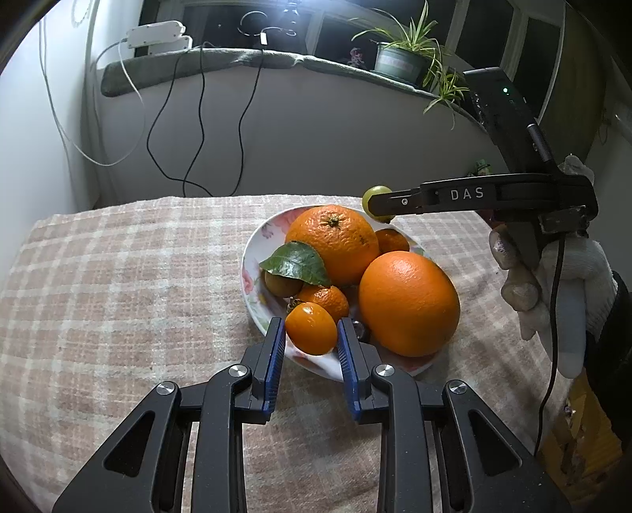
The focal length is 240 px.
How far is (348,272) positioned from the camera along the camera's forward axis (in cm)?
16.6

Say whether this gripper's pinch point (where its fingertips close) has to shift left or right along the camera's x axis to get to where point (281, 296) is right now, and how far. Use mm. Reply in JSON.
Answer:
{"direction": "left", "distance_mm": 20}

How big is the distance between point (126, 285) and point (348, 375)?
19.2 centimetres

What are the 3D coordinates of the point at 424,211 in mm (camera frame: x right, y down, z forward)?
(71, -32, 139)

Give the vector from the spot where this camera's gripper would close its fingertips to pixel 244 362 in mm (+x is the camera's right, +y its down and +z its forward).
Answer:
(-26, 4, -45)

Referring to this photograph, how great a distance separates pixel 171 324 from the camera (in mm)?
155

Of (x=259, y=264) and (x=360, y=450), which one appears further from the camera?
(x=259, y=264)

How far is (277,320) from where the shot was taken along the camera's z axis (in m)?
0.12

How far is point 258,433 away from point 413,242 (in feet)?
0.71

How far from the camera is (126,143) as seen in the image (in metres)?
0.36

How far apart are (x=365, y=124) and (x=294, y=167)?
0.21 m

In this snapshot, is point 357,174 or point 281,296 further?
point 357,174

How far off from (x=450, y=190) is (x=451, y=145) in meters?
0.73

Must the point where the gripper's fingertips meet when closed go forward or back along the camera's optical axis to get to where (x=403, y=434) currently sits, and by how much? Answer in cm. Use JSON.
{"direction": "back", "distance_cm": 8.1}

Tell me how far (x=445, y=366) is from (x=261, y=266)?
0.570 ft

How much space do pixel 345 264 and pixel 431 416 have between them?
0.379ft

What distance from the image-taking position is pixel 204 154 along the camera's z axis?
1.496ft

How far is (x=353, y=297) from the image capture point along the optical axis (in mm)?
169

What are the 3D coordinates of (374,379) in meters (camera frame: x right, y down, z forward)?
(0.022, 0.041, 0.076)

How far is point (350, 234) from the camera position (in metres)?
0.17

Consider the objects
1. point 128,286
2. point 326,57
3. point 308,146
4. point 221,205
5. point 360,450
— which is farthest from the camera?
point 326,57

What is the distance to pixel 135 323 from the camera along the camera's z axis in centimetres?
14.7

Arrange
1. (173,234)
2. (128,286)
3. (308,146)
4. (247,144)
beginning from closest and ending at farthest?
(128,286) → (173,234) → (247,144) → (308,146)

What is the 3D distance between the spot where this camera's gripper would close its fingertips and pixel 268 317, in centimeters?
3.2

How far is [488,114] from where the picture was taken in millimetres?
113

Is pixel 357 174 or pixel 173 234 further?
pixel 357 174

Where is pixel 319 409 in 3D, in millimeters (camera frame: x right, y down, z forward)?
(5, 95, 136)
